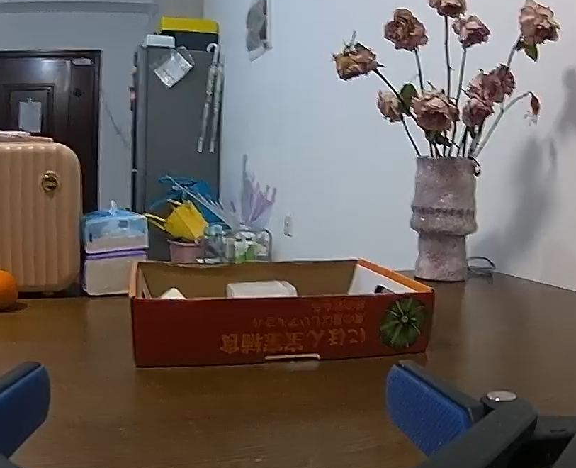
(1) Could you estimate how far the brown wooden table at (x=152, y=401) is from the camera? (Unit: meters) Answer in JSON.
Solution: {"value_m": 0.421}
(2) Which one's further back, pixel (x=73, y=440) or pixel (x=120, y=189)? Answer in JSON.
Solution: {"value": "pixel (x=120, y=189)"}
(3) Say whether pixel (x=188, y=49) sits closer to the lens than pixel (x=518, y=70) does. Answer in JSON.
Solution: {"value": false}
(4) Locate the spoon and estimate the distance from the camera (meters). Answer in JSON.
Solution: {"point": null, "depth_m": null}
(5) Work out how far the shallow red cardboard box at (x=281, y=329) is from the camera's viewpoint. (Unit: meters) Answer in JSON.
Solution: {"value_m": 0.527}
